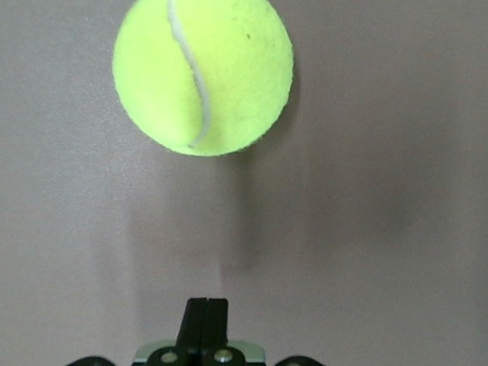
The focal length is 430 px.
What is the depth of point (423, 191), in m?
0.207
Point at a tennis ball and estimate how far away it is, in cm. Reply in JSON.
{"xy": [203, 52], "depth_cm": 13.2}
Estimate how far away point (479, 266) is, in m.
0.212
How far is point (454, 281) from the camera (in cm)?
21.2
